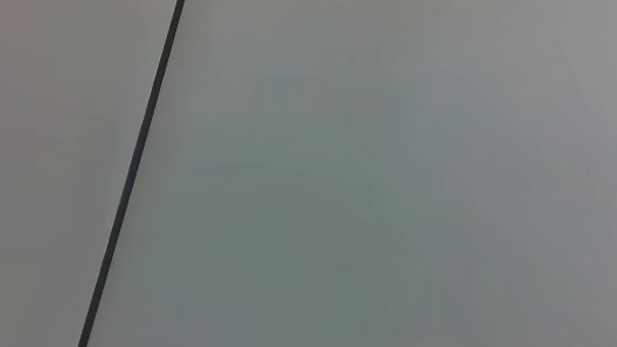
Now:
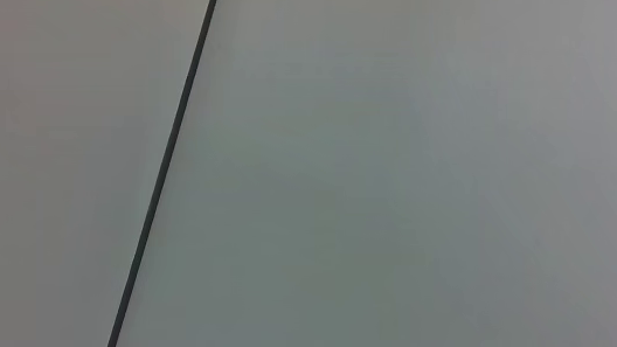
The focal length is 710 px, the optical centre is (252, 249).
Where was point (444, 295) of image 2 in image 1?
[431, 292]
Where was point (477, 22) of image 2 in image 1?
[463, 5]
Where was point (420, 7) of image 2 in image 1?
out of view
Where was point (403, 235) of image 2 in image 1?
[388, 229]
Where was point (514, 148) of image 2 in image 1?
[503, 138]
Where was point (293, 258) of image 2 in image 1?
[272, 255]
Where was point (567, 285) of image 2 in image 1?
[558, 281]
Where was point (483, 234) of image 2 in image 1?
[471, 228]
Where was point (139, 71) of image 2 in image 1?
[105, 55]
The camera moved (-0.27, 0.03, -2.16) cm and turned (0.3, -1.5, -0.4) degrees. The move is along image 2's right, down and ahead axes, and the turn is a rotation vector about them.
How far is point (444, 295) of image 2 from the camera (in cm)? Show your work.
Match in image 1: (431, 292)
Lens distortion: small
Corrected for the turn = (431, 292) rotated by (-0.3, 1.5, 0.4) degrees = (451, 297)
Shift in x = 451 − 444 = 7 px, too small to triangulate
Depth by eye ≈ 37.1 cm
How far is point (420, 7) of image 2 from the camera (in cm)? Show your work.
Match in image 1: out of view, so can't triangulate
Depth by eye ≈ 39.2 cm
